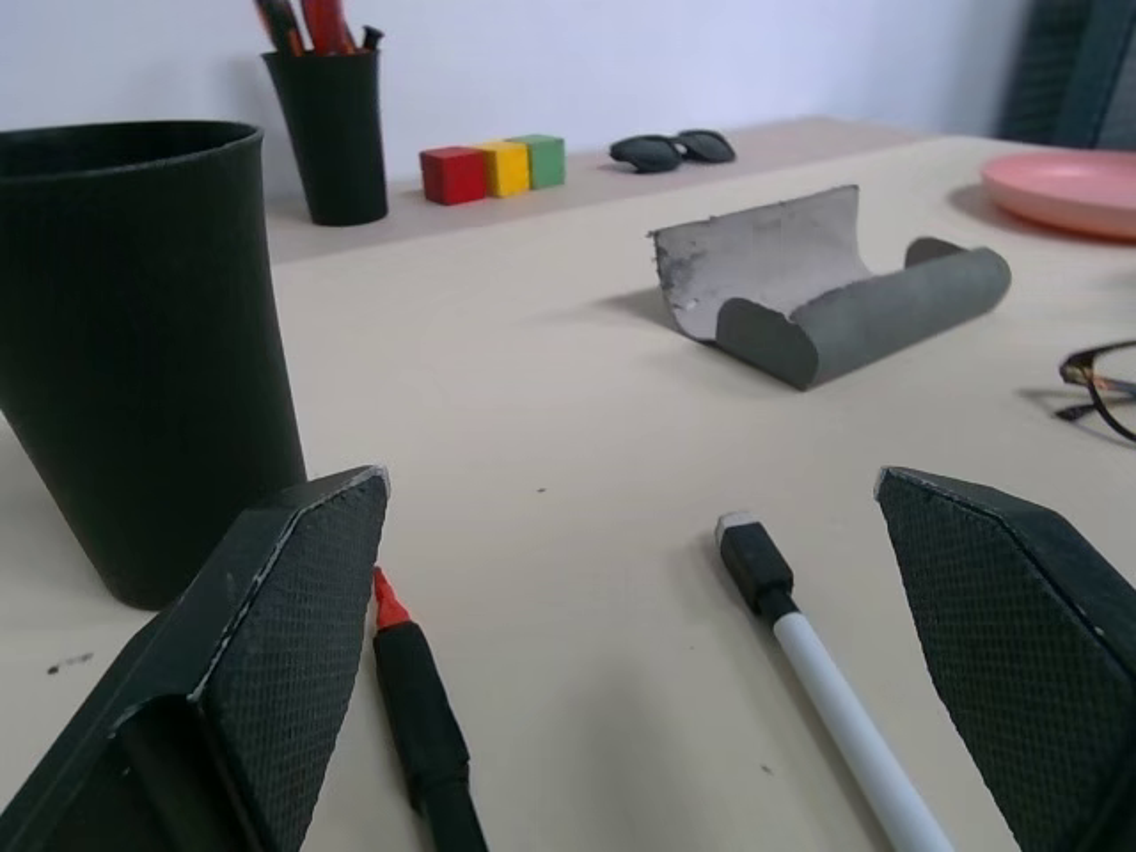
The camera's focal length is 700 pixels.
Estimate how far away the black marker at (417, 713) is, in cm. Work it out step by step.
True size ≈ 1.3 cm
Edges: (389, 721), (449, 705)
Size in the image = √((449 - 389)² + (721 - 705)²) = 62 px
Depth = focal length × true size / size in the image = 700 × 1.3 / 62 = 14.7 cm
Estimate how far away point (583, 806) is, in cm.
13.7
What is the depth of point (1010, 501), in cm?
8.1
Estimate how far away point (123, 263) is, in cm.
13.8
